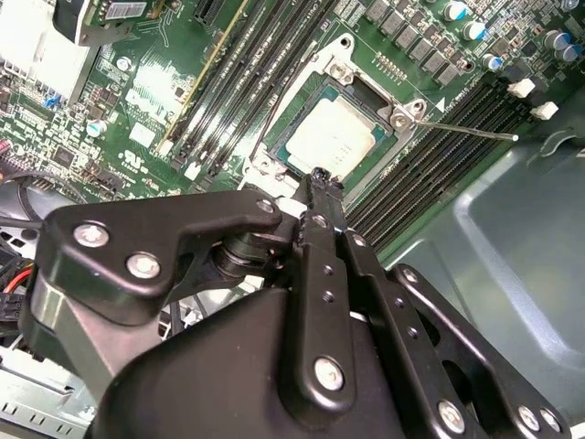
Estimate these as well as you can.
[request] Please tell me the depth of pixel (248, 86) as seen from the camera. Give it in centimetres. Reply in plain English.
[reply] From where the picture was taken, pixel (248, 86) is about 20.5 centimeters away.
[request] Tell me how far into the scene pixel (355, 80) sits, measured from the camera. Give it in centimetres. Reply in plain English.
[reply] The depth of pixel (355, 80) is 20.2 centimeters.
[request] Measure the straight-line distance from pixel (211, 200) to pixel (248, 86). Give it in centimetres. Reply in plain English.
[reply] From pixel (211, 200) to pixel (248, 86) it is 12.5 centimeters.
[request] distance from camera to pixel (548, 180)? Give it in centimetres. Reply in plain English.
[reply] The scene depth at pixel (548, 180) is 19.1 centimeters.
[request] how far past pixel (211, 200) is pixel (179, 64), depth-wise
Give it in centimetres. Reply in plain English.
[reply] Measured from the camera, pixel (179, 64) sits behind pixel (211, 200) by 10.1 centimeters.
[request] If you measured straight from pixel (179, 64) to pixel (382, 25) with a ruler, what would you get? Give it in centimetres. Reply in plain English.
[reply] Going straight from pixel (179, 64) to pixel (382, 25) covers 11.2 centimeters.
[request] Find the depth of pixel (382, 25). Give it in centimetres. Reply in plain English.
[reply] Pixel (382, 25) appears at a camera distance of 18.3 centimeters.
[request] What's the camera depth reading for pixel (430, 235)? Give it in centimetres. Reply in plain English.
[reply] Seen from the camera, pixel (430, 235) lies at a depth of 24.1 centimeters.
